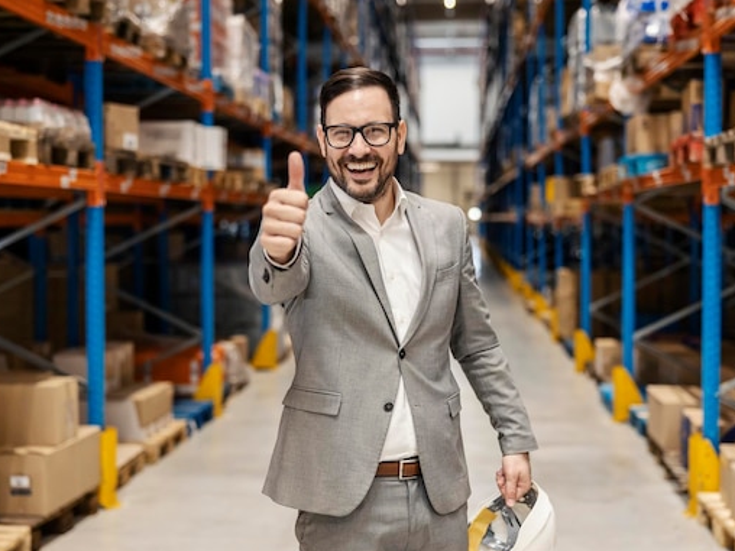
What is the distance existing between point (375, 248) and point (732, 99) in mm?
3729

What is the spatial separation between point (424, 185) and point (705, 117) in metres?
35.0

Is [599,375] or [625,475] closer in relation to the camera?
[625,475]

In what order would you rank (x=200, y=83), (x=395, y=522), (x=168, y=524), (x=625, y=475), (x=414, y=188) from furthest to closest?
(x=414, y=188) → (x=200, y=83) → (x=625, y=475) → (x=168, y=524) → (x=395, y=522)

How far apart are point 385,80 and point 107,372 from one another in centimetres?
456

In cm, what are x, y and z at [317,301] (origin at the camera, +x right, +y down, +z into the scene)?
(-11, 6, 228)

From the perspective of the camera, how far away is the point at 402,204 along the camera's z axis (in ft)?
7.79

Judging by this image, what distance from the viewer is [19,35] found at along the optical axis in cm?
547

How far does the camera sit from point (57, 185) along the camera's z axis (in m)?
4.82

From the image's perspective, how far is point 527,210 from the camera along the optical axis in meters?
17.5

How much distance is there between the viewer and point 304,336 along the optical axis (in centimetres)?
231

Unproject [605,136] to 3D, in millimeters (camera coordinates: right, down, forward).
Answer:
(2438, -1423, 10527)

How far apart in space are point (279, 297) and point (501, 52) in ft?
68.0

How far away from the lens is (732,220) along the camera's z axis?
854 centimetres

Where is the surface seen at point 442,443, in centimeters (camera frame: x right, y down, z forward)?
(17, 37, 229)

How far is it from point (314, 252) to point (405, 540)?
66 centimetres

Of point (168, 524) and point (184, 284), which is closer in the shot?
point (168, 524)

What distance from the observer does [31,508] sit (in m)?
4.59

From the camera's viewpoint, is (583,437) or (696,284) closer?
(583,437)

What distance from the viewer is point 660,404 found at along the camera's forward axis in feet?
19.7

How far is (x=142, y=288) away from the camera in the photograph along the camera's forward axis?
9714 mm

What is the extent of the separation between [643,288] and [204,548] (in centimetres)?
696

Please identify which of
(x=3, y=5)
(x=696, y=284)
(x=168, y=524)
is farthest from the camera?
(x=696, y=284)
